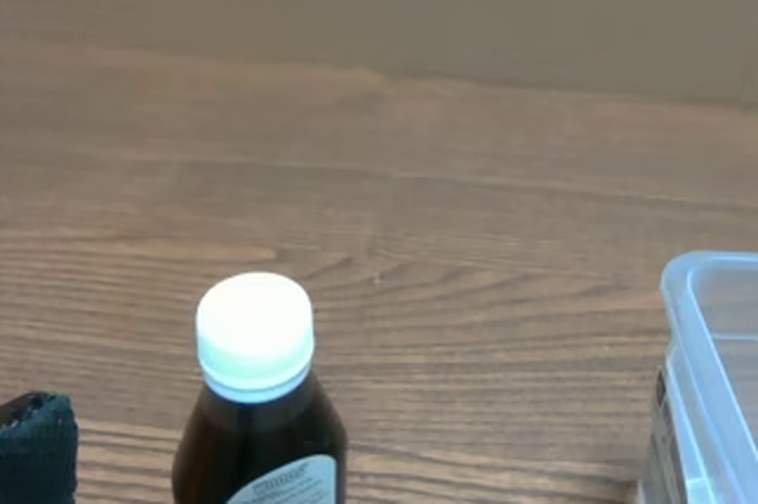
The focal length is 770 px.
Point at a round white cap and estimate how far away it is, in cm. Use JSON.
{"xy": [255, 319], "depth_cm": 19.5}
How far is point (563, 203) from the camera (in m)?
0.467
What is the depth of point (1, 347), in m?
0.328
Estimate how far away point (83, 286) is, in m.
0.365
